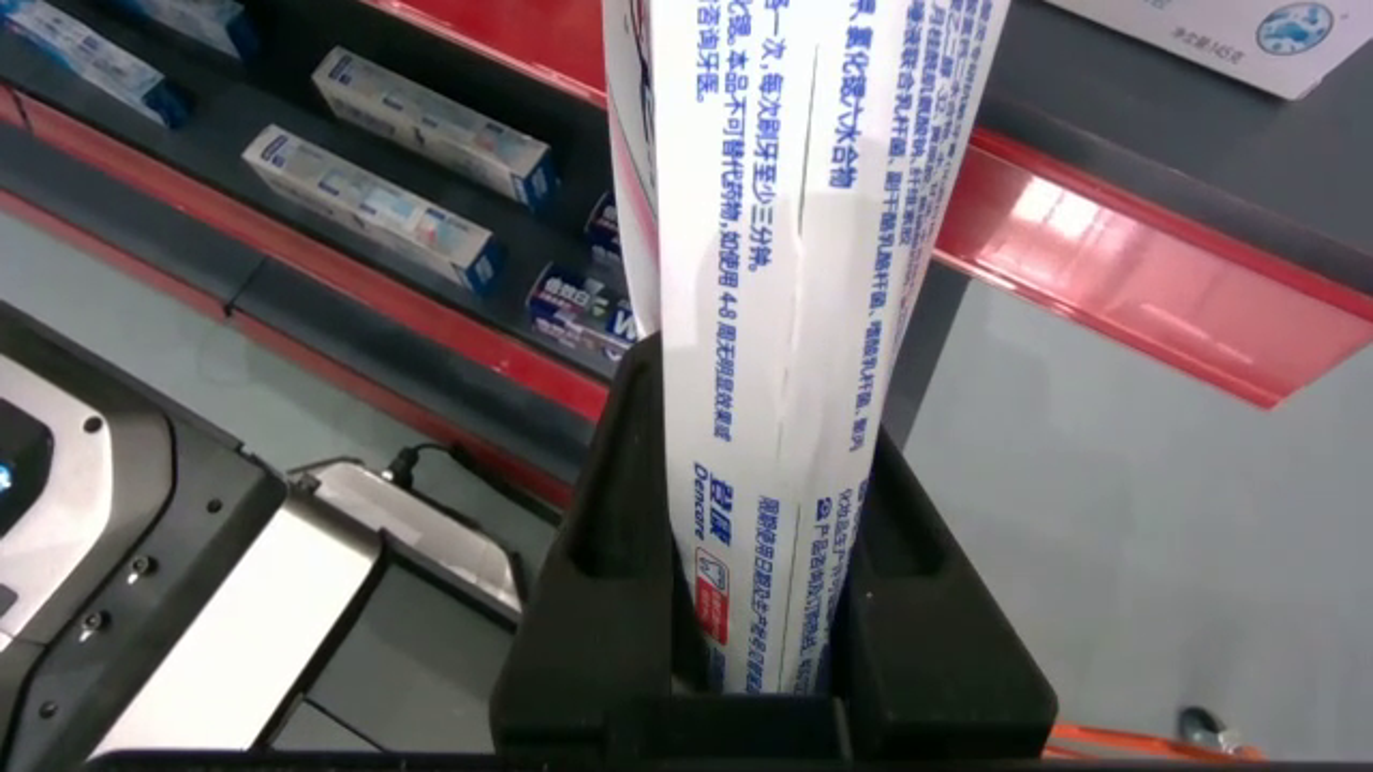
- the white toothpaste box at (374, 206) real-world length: 243mm
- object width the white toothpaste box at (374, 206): 50mm
